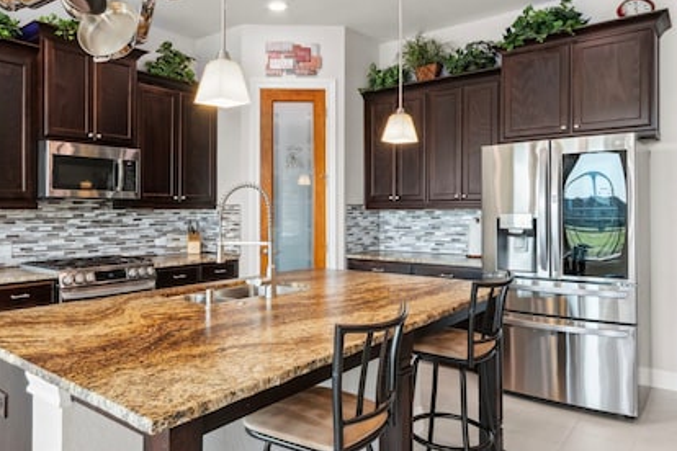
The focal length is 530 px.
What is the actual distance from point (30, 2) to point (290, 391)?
4.54ft

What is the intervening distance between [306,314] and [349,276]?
1.14 meters

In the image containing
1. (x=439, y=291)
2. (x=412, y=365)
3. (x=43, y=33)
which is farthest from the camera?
(x=43, y=33)

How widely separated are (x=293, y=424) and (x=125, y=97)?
320cm

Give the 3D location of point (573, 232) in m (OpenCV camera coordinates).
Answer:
(1.54, 0.04, 3.69)

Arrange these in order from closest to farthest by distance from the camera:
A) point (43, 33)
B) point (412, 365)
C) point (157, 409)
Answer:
1. point (157, 409)
2. point (412, 365)
3. point (43, 33)

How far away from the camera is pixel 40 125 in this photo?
135 inches

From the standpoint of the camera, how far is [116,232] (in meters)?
4.36

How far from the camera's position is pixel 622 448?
3.15 m

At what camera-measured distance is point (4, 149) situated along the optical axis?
10.7ft

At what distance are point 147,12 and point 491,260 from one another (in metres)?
2.98

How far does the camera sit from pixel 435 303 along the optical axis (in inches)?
90.9

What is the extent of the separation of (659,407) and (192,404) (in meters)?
3.72

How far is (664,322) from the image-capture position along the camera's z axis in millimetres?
4102

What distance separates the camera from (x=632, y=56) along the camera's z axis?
369 cm

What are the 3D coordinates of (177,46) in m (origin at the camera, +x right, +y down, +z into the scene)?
(-1.56, -1.73, 4.91)

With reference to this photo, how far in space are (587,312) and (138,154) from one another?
11.2 feet

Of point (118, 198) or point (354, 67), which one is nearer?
point (118, 198)

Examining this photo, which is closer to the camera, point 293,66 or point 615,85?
point 615,85

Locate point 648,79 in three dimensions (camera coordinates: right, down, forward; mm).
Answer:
(1992, -956, 3632)

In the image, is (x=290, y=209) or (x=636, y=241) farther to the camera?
(x=290, y=209)

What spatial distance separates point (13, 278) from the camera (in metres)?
3.07

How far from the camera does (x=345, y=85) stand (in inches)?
193
